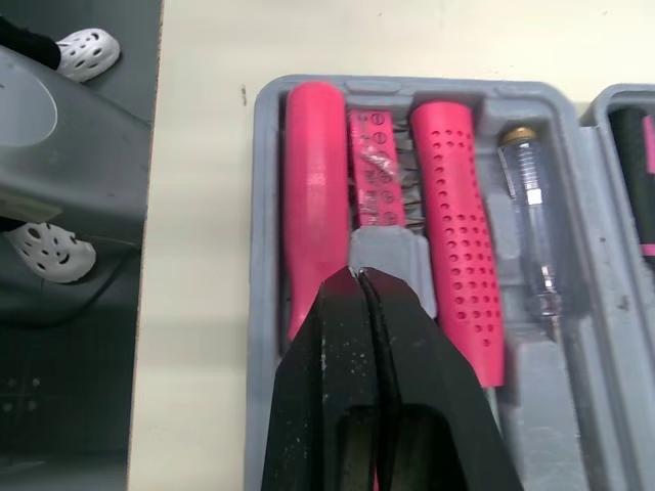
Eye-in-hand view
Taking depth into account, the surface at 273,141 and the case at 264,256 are 42 mm apart.
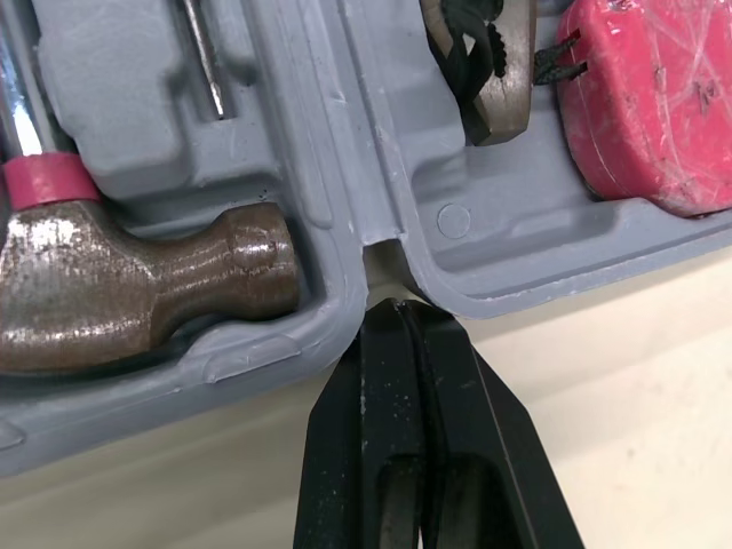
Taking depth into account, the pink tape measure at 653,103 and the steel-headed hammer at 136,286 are 107 mm apart.
